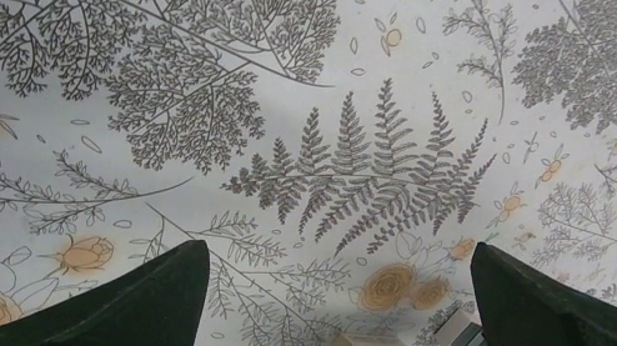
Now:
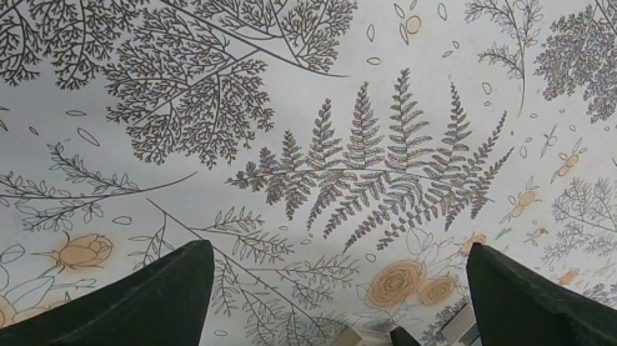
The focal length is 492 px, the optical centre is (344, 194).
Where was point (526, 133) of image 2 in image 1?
[508, 139]
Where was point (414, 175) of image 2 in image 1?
[400, 180]
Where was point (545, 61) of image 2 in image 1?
[522, 71]
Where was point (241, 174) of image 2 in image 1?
[235, 179]
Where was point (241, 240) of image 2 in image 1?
[236, 243]
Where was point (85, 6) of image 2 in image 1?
[89, 24]
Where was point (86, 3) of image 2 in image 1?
[90, 21]
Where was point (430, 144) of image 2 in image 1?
[415, 150]
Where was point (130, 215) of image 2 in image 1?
[130, 219]
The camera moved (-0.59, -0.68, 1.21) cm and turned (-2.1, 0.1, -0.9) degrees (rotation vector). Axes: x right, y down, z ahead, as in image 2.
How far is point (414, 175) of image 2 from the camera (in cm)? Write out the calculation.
In image 1: (400, 180)
Lens distortion: small
Without the rotation = (400, 180) rotated by (2.1, -0.1, 0.9) degrees = (400, 163)
Shift in x = 400 − 414 = -14 px
Pixels from centre = 400 − 344 = 56 px
Depth = (focal length × move right − pixels from centre × move ahead) ÷ shift = (492 × (-0.59) − 56 × 1.21) ÷ (-14) = (-290.28 − 67.76) ÷ (-14) = -358.04 ÷ (-14) = 25.6 cm
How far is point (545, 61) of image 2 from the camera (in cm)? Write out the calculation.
In image 1: (522, 71)
Lens distortion: small
Without the rotation = (522, 71) rotated by (2.1, -0.1, 0.9) degrees = (525, 55)
Shift in x = 525 − 545 = -20 px
Pixels from centre = 525 − 344 = 181 px
Depth = (focal length × move right − pixels from centre × move ahead) ÷ shift = (492 × (-0.59) − 181 × 1.21) ÷ (-20) = (-290.28 − 219.01) ÷ (-20) = -509.29 ÷ (-20) = 25.5 cm
